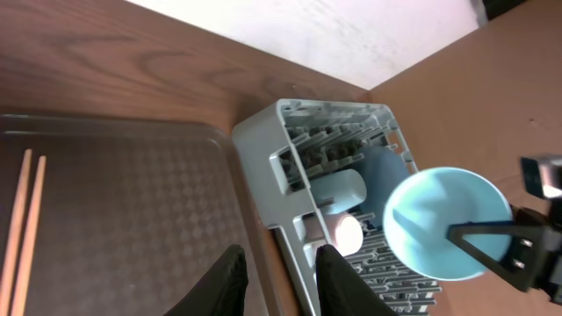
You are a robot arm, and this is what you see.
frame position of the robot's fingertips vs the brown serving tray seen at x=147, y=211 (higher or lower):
Lower.
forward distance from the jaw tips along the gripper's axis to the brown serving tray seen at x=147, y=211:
19 cm.
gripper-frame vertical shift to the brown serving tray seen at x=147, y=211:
12 cm down.
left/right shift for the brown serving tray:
15 cm left.
